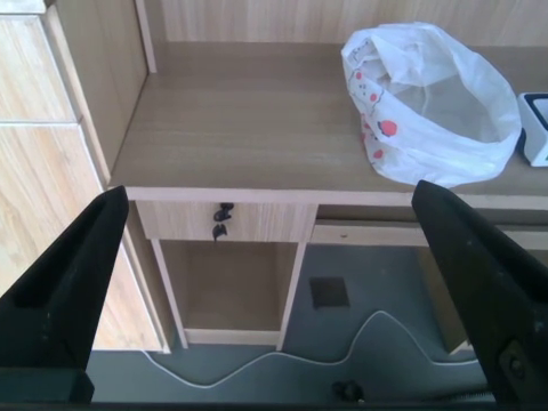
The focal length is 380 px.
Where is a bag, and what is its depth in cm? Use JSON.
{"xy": [428, 103], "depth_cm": 68.7}
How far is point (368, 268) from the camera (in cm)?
121.5
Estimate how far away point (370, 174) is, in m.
0.578
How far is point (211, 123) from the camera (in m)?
0.649
